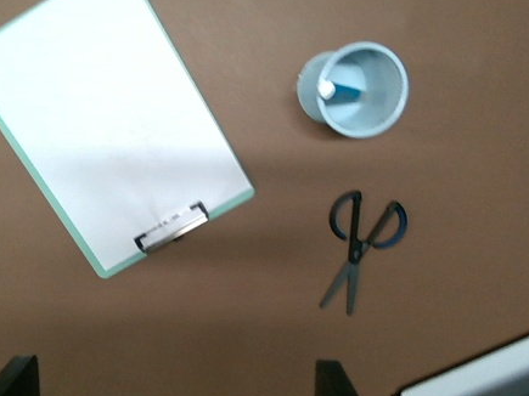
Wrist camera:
Left/right offset of the white clipboard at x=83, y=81 with respect to the end effector, in m? Round it. 0.13 m left
What's the remaining forward stroke to the white clipboard, in m? Round it. 0.39 m
vertical offset of the white clipboard from the tool axis in the end effector's frame, in m? Round it. 0.15 m up
